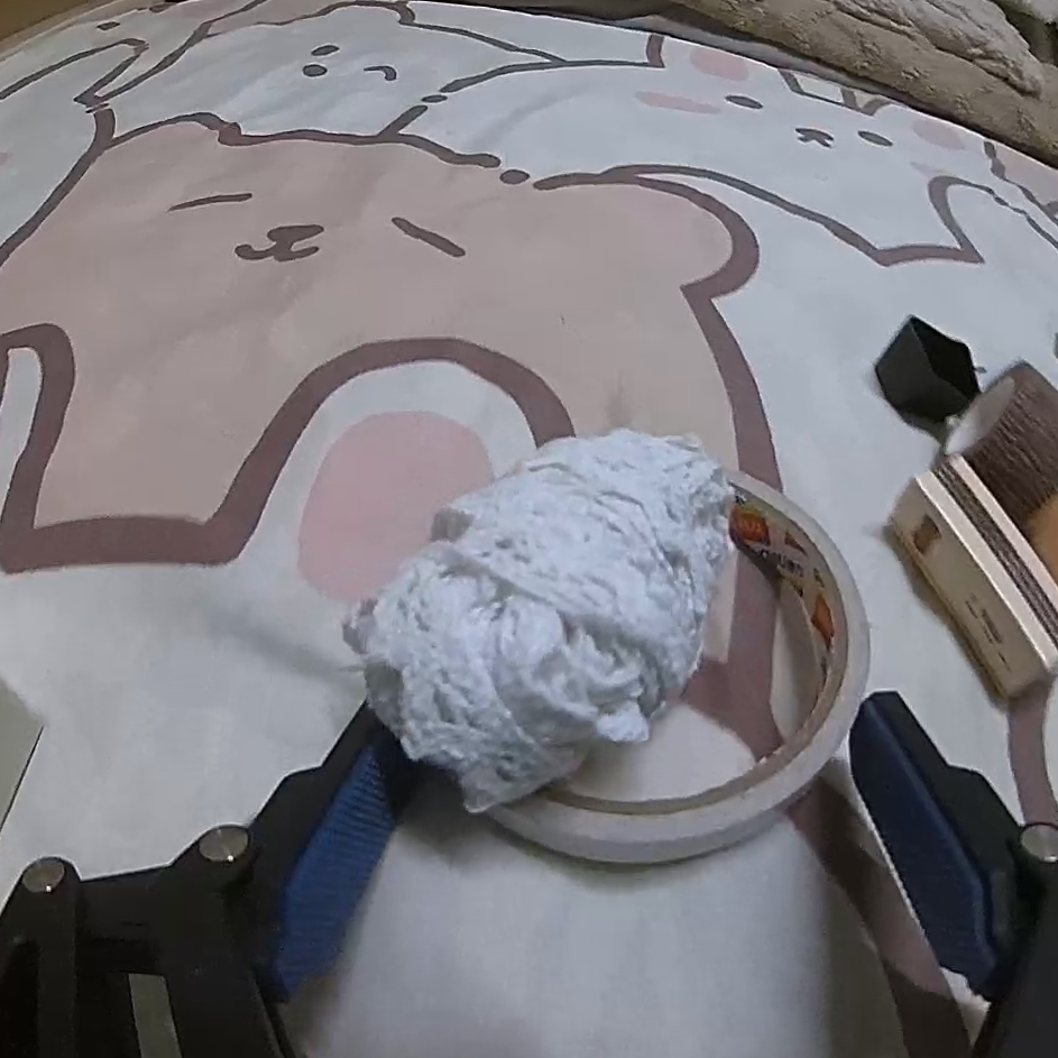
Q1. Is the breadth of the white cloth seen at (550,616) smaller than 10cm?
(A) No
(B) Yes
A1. B

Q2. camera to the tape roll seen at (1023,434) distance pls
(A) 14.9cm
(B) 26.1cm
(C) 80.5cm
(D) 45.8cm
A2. A

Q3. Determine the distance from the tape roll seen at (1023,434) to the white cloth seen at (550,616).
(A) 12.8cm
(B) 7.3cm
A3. A

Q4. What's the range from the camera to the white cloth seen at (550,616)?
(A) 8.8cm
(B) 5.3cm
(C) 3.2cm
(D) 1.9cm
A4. A

